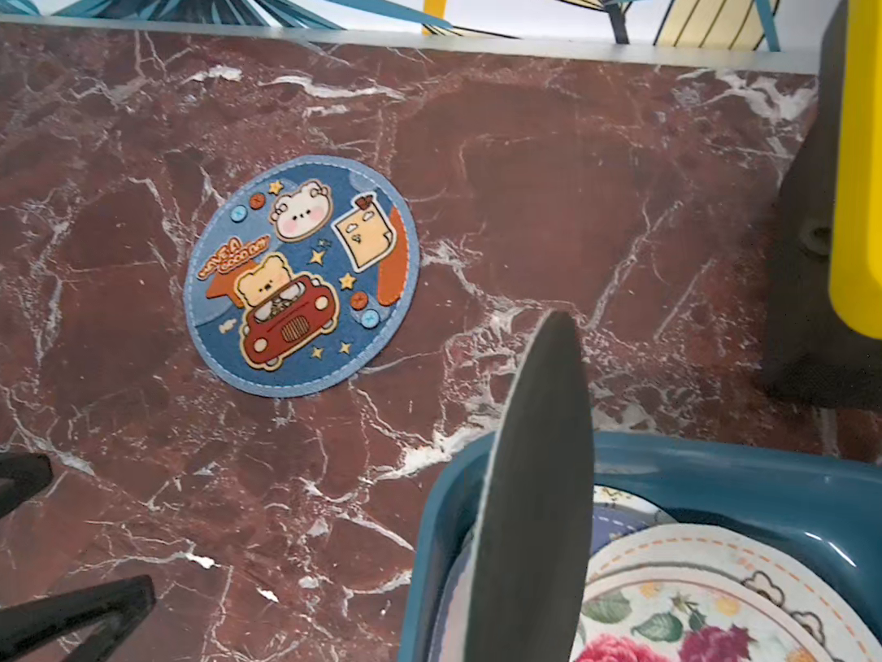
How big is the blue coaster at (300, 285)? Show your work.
True size ≈ 18.3 cm
Edge pixels: (210, 368), (392, 186)
Apparent size = √((392 − 210)² + (368 − 186)²) = 257 px
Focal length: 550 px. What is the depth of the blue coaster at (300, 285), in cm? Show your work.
Distance from the camera = focal length × true size ÷ apparent size = 550 × 18.3 ÷ 257 = 39.2 cm
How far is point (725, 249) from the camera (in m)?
0.36
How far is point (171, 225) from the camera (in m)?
0.44
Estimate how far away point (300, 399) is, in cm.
38.2
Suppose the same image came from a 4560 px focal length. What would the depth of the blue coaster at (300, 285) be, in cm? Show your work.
Distance from the camera = focal length × true size ÷ apparent size = 4560 × 18.3 ÷ 257 = 324.7 cm
